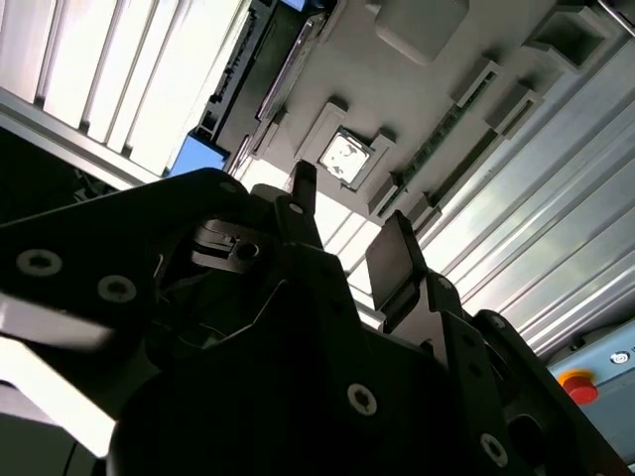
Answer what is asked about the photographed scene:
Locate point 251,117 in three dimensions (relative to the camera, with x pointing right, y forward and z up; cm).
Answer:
(-2.8, 17.2, 5.2)

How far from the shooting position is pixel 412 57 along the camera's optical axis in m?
0.165

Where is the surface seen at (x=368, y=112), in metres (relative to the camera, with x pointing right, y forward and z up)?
(0.042, 0.312, 0.098)

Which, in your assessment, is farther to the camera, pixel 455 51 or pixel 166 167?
pixel 166 167

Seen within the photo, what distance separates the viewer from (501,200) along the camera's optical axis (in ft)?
1.154

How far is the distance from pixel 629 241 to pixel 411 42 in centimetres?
33.4

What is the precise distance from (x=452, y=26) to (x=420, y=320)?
121 millimetres

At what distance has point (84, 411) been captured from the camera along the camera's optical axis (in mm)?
61

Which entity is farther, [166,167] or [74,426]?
[166,167]

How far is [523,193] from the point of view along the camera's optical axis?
34.7cm

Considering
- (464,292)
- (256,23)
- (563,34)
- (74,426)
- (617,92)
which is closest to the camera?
(74,426)

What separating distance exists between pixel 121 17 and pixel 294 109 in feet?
0.484

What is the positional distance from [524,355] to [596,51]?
23.9 cm

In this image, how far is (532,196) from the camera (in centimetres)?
34.7

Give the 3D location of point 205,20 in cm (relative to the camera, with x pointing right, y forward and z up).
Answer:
(-8.3, 29.3, 16.3)

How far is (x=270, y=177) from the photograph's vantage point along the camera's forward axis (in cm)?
35.7

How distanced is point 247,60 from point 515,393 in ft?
0.493

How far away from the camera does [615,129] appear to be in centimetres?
31.2

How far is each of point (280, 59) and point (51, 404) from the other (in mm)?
140

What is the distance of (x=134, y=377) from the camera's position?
2.58 inches

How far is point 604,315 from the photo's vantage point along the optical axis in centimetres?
40.7

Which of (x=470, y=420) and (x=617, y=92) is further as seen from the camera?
(x=617, y=92)

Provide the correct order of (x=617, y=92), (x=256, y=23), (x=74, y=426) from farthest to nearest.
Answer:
(x=617, y=92), (x=256, y=23), (x=74, y=426)
